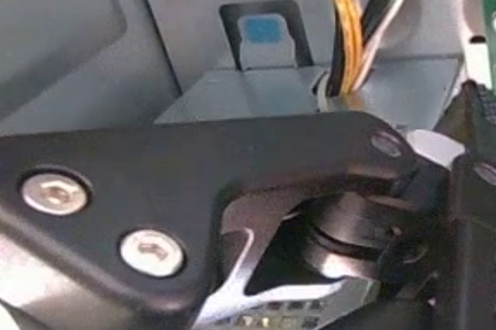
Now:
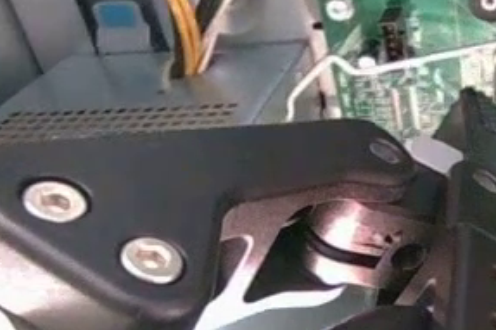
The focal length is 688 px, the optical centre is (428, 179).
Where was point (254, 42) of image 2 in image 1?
[406, 56]
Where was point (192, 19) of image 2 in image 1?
[358, 32]
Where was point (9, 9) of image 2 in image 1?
[151, 24]
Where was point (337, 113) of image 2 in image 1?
hidden
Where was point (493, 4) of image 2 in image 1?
out of view
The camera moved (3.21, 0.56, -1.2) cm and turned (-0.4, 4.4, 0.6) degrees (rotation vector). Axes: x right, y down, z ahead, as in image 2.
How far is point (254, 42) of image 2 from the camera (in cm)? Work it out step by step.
Same point in image 1: (406, 56)
Lens distortion: small
Corrected for the turn = (406, 56) rotated by (0.4, -4.4, -0.6) degrees = (351, 51)
Disparity in x = 351 - 254 = 97 px
Pixels from centre = 351 - 428 = -77 px
Depth = (focal length * move right - pixels from centre * move ahead) / disparity = (688 * 3.21 - (-77) * (-1.2)) / 97 = (2208.48 - 92.4) / 97 = 2116.08 / 97 = 21.8 cm
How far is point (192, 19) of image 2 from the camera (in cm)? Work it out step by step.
Same point in image 1: (358, 32)
Lens distortion: small
Corrected for the turn = (358, 32) rotated by (0.4, -4.4, -0.6) degrees = (302, 26)
Disparity in x = 302 - 192 = 110 px
Pixels from centre = 302 - 428 = -126 px
Depth = (focal length * move right - pixels from centre * move ahead) / disparity = (688 * 3.21 - (-126) * (-1.2)) / 110 = (2208.48 - 151.2) / 110 = 2057.28 / 110 = 18.7 cm
